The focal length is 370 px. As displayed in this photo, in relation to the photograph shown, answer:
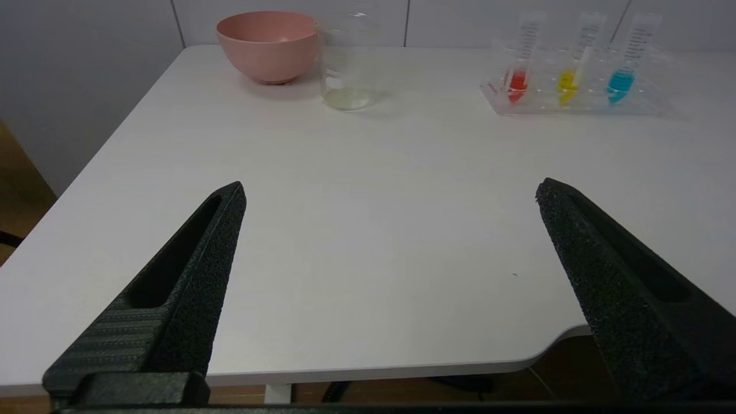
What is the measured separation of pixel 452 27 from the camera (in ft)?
2.198

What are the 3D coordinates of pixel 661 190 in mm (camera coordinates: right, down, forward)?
(320, -15, 395)

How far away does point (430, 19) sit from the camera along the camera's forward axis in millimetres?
657

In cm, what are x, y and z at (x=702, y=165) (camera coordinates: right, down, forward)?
(39.5, -4.5, 42.8)

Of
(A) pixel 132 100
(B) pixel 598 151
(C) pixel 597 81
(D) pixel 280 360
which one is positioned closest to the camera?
(D) pixel 280 360

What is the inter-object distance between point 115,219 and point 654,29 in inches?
26.00

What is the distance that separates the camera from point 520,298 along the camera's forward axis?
0.290 m

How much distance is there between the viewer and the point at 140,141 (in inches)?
16.84

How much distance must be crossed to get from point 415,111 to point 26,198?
62.86 inches

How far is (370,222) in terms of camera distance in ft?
1.138

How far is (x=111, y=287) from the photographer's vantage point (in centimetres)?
28.6

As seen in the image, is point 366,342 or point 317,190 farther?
point 317,190

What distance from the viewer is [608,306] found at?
0.274 feet

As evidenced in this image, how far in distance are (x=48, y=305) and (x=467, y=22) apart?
70.2cm

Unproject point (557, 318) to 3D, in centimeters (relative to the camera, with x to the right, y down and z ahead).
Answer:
(14.6, 8.6, 27.8)

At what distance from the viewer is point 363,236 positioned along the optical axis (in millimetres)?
334

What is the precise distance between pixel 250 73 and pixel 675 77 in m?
0.672

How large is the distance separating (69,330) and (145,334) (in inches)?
10.32

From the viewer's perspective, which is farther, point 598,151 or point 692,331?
point 598,151

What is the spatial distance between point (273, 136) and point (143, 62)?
1.426 ft

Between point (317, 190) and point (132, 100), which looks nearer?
point (317, 190)

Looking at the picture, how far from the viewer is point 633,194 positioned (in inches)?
15.29

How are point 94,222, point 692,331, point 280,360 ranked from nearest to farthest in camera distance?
point 692,331
point 280,360
point 94,222
